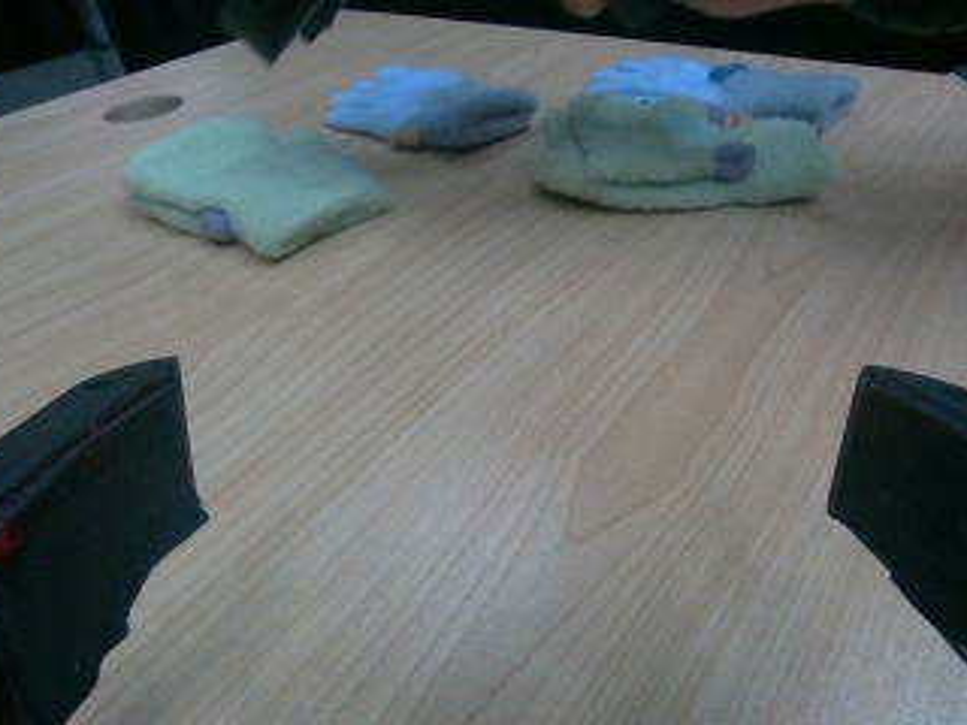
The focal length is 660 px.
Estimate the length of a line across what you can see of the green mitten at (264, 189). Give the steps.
Physical span: about 11.7 cm
Edge pixels: (125, 164), (381, 211)
Span in the image = sqrt((381 - 125)^2 + (211 - 164)^2) = 260 px
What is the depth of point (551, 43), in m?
0.457
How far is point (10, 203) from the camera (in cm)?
32.0
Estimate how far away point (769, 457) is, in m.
0.162
